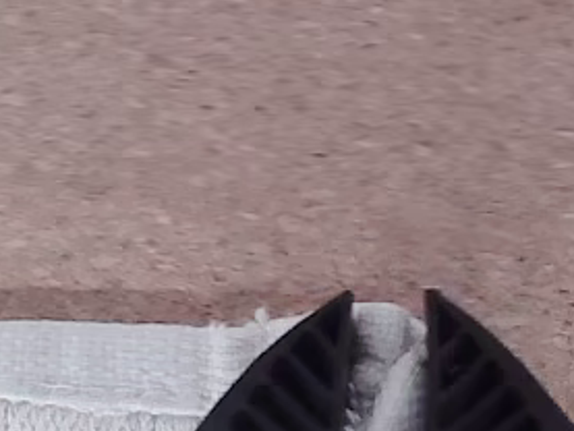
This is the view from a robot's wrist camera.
Question: How far back from the lens is the spot at [235, 202] in inches? Just the number.
Answer: 5.1

Question: Where along the depth axis is the spot at [141, 173], counting from the camera in inches? Just the number.
Answer: 5.1

Question: Depth of the spot at [13, 38] from the viewer in inches? Just the number.
Answer: 5.2

